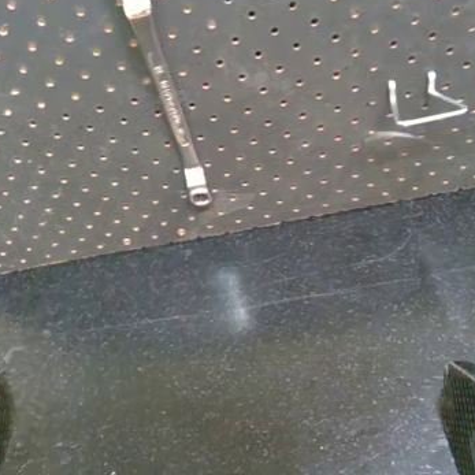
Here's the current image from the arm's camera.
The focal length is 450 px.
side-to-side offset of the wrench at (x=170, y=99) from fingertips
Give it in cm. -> 4.8 cm left
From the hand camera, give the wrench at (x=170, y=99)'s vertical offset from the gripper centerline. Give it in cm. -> 1.7 cm up
